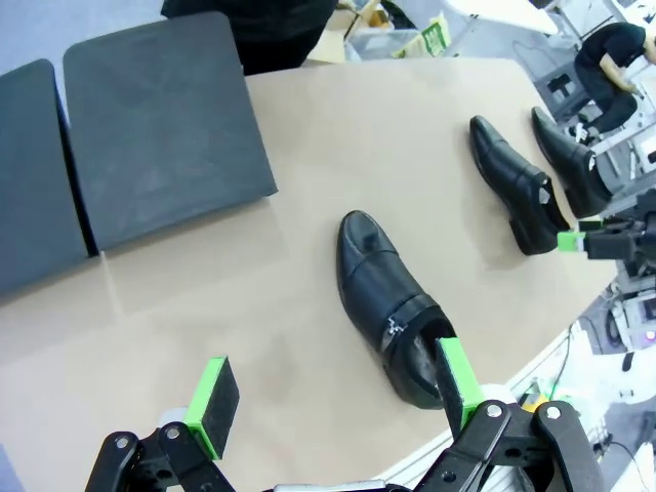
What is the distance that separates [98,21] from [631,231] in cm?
223.6

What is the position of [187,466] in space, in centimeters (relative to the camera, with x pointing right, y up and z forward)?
(-3.7, -5.5, 7.9)

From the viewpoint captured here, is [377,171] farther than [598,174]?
No

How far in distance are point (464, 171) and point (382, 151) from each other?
16.1 cm

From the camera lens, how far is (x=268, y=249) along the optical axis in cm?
46.5

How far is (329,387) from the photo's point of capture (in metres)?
0.446

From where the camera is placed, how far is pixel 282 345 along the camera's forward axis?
441mm

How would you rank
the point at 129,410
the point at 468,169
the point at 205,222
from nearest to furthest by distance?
the point at 129,410 < the point at 205,222 < the point at 468,169

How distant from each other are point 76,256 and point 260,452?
30.8 centimetres

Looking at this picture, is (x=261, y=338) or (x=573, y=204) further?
(x=573, y=204)

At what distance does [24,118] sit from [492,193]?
715 millimetres

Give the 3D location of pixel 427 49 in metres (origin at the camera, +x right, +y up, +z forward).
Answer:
(0.494, 1.030, 1.662)

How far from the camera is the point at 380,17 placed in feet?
5.524

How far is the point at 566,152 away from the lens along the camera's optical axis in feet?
2.176

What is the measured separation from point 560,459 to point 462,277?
1.664ft

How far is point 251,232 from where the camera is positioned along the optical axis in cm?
46.3

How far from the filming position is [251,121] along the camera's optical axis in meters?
0.408

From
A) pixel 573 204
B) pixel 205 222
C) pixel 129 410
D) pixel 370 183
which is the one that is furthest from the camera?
pixel 573 204

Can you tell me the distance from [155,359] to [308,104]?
418 mm

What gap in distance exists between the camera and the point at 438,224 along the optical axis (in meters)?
0.561

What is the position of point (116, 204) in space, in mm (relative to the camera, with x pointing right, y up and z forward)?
(-228, 50, 348)

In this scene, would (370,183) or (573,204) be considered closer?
(370,183)

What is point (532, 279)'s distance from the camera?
1.988 feet
